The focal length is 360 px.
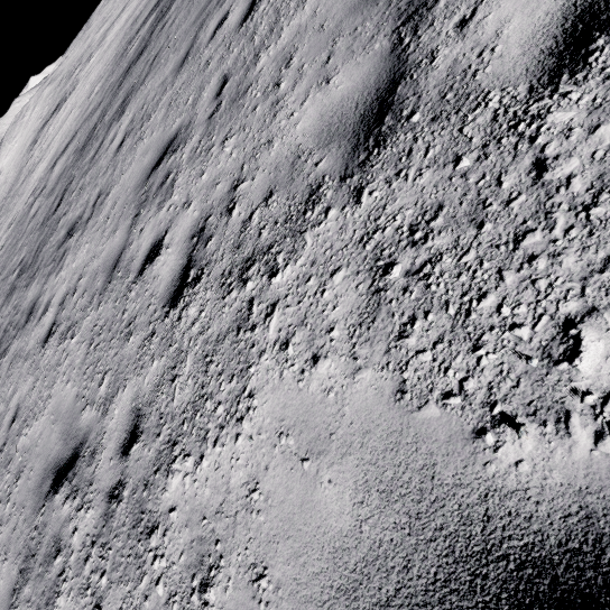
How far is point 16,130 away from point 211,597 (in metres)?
38.9

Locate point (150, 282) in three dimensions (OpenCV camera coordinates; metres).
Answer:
(-1.67, -0.26, 3.92)

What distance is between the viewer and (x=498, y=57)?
179cm

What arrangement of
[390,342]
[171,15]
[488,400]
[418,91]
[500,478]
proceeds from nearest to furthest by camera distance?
[500,478], [488,400], [390,342], [418,91], [171,15]

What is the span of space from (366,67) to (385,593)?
3.04 metres

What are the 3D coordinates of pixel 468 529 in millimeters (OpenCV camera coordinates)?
(582, 796, 1307)

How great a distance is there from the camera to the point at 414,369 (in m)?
1.61

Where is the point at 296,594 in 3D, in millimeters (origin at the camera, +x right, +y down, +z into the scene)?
(-36, 1295, 1671)

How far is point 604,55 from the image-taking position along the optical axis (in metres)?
1.45

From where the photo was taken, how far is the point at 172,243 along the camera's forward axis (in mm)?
3866

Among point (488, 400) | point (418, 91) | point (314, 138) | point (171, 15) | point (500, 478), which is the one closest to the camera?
point (500, 478)

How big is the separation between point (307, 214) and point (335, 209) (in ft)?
0.82

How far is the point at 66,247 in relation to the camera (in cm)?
746

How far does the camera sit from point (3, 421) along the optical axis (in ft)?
20.0

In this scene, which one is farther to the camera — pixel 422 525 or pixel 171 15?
pixel 171 15

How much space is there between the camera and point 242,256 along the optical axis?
9.29 ft

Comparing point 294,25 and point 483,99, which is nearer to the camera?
point 483,99

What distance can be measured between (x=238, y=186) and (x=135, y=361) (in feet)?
6.40

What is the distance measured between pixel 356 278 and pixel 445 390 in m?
0.76

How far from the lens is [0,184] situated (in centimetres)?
2745

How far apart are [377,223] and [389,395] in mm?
937

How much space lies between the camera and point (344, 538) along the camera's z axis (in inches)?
62.9
